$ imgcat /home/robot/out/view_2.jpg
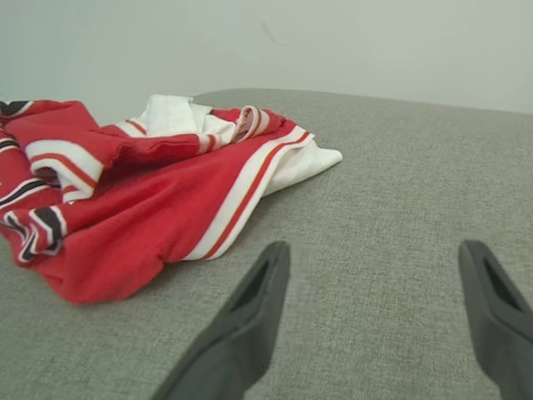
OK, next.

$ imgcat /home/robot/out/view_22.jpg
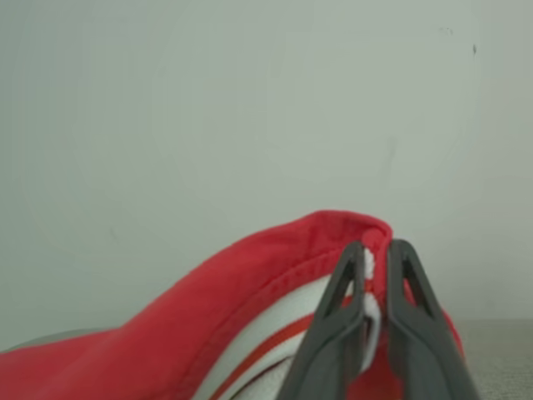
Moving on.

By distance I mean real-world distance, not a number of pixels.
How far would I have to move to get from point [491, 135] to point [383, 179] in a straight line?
0.133 meters
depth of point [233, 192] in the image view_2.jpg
0.246 meters
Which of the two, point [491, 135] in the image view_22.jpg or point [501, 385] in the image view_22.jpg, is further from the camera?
point [491, 135] in the image view_22.jpg
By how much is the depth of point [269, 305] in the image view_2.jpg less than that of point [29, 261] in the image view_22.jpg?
0.494 meters
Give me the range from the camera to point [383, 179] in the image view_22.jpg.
0.474 meters
